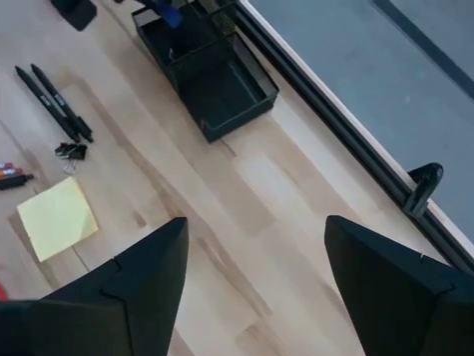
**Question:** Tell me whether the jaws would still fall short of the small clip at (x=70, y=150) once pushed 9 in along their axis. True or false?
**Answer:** True

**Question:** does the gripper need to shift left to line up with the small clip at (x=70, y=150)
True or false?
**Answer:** True

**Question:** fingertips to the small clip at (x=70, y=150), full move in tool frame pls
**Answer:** 8.7 in to the left, 2.2 in down, 12.0 in forward

